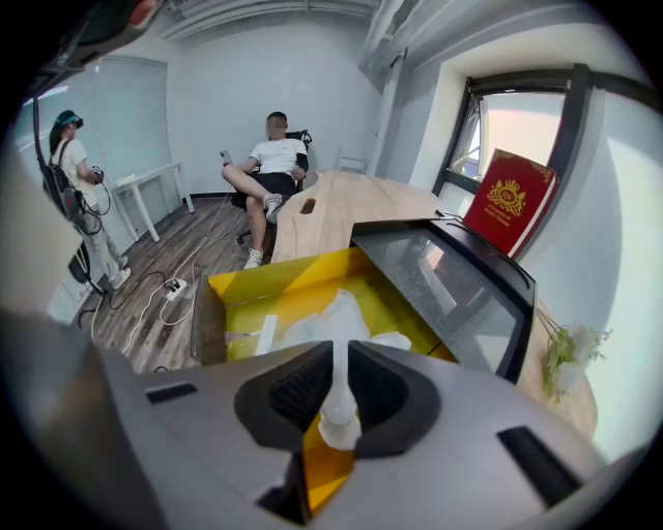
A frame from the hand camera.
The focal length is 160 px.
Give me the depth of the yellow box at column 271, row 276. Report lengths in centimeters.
About 15.8 cm.
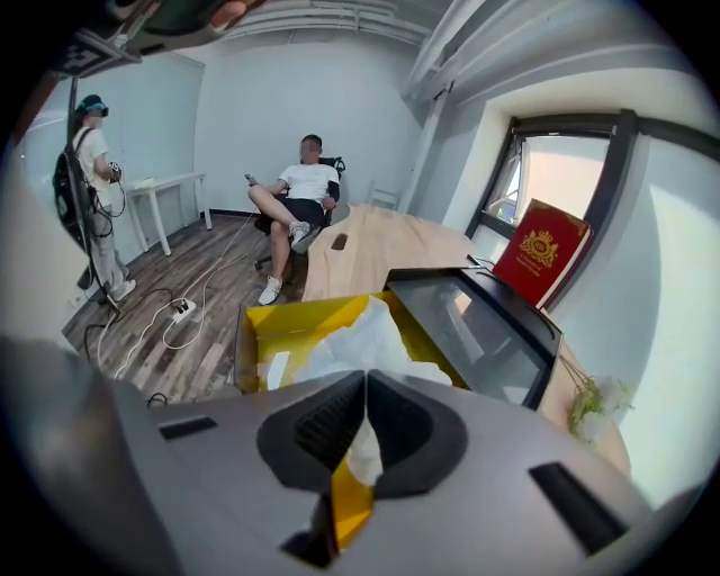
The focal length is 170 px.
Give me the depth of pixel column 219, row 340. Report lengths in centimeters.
About 78.0 cm.
